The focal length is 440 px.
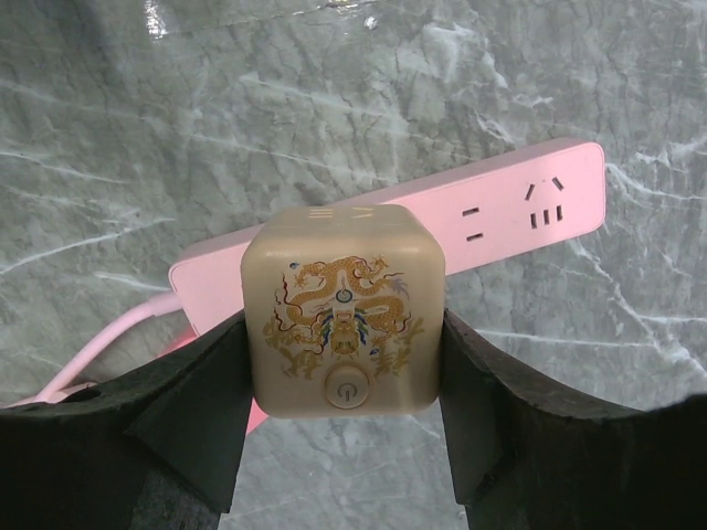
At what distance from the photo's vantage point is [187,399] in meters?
0.089

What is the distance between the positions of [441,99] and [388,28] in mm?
39

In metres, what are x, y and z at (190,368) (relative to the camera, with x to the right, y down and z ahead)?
(-0.037, 0.023, 0.093)

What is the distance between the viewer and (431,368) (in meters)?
0.126

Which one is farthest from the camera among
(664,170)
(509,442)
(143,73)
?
(664,170)

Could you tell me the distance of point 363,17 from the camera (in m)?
0.183

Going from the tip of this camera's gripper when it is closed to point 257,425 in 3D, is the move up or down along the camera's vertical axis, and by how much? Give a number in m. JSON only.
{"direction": "down", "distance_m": 0.073}

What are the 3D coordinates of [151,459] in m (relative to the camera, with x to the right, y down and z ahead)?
(-0.036, 0.034, 0.074)

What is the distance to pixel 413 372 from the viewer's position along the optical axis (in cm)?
12.6

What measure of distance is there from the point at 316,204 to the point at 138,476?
0.156 m

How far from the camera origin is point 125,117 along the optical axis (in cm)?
18.6

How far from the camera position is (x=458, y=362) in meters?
0.107

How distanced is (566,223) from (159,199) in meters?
0.190

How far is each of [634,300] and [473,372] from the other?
22.3 cm

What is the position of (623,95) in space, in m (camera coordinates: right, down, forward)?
(0.128, -0.082, 0.211)

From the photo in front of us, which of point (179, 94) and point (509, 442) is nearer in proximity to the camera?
point (509, 442)

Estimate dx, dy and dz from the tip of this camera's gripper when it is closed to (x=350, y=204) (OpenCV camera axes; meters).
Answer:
(0.000, -0.045, 0.053)

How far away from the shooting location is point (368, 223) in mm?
129

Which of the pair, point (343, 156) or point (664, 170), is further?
point (664, 170)

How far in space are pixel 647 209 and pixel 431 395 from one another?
189mm

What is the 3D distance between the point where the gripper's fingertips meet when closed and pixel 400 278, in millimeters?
39

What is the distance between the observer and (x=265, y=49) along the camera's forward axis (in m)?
0.183

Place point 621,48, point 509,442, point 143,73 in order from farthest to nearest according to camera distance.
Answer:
point 621,48 → point 143,73 → point 509,442

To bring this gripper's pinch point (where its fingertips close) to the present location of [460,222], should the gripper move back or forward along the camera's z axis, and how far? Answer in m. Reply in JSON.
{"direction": "forward", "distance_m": 0.047}

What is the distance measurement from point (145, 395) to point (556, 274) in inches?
8.99

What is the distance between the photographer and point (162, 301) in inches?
8.06

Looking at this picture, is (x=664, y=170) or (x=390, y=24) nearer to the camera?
(x=390, y=24)
